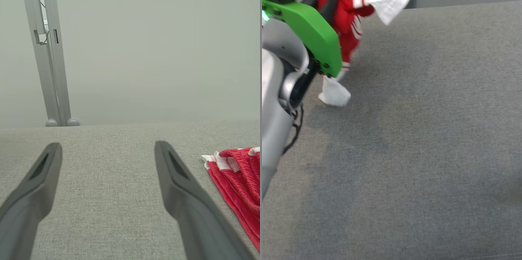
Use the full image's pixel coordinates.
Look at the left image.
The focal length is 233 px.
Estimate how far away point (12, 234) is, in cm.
6.6
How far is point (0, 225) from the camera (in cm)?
6.7
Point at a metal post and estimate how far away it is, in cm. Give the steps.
Pixel: (43, 47)
Opposite edges: (33, 46), (61, 41)
Apparent size = √((61 - 33)² + (46 - 41)²) = 28 px
Actual size ≈ 7.9 cm
Depth = focal length · actual size / apparent size = 233 · 7.9 / 28 = 65.7 cm
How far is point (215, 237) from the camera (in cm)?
6.4
